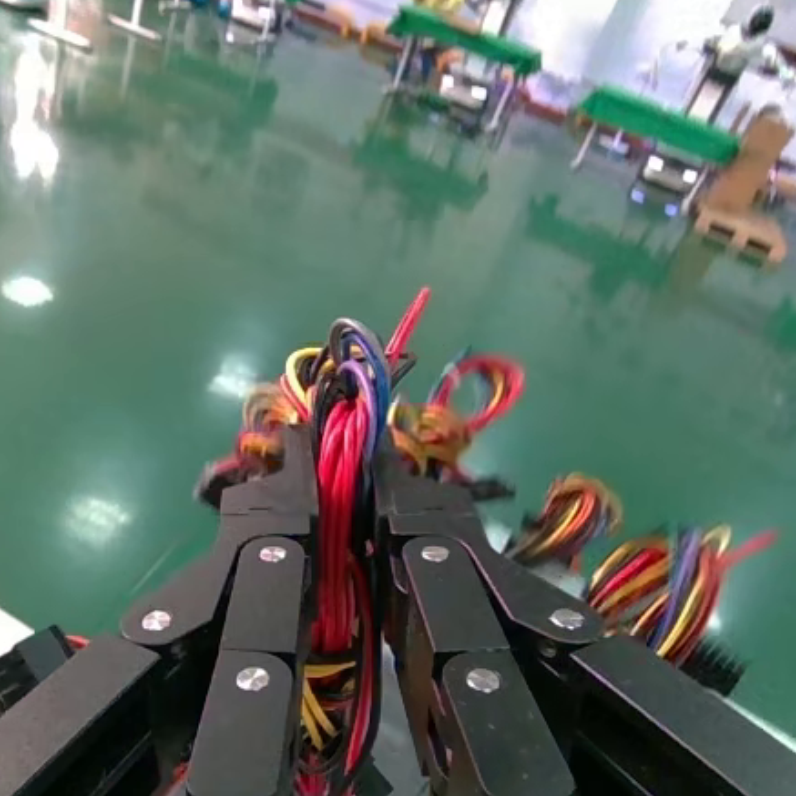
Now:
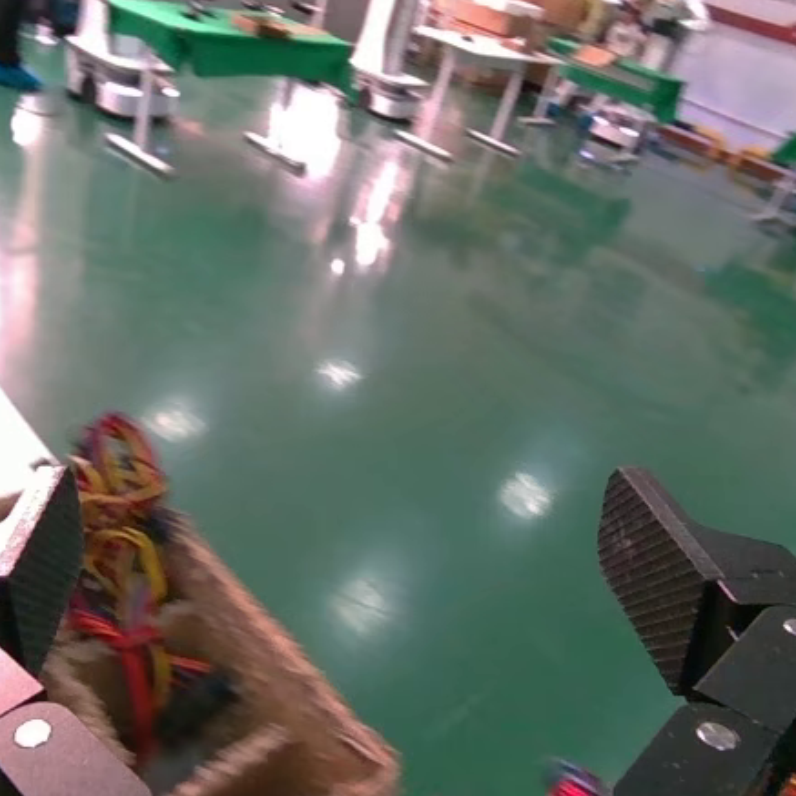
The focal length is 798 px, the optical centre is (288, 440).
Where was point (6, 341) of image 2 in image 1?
out of view
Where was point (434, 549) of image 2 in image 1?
[125, 425]
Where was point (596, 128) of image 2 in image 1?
[236, 11]
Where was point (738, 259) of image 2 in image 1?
[376, 130]
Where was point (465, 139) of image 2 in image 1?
[107, 27]
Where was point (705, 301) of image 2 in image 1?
[349, 169]
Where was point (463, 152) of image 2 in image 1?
[108, 41]
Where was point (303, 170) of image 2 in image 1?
out of view
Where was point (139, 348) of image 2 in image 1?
out of view
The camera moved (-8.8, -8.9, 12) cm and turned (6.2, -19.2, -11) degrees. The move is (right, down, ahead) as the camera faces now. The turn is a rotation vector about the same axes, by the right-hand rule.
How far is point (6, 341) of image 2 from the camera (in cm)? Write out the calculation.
Match in image 1: out of view, so can't triangulate
Depth ≈ 214.9 cm
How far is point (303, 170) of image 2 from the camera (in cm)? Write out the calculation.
Match in image 1: out of view, so can't triangulate
Depth ≈ 374.5 cm
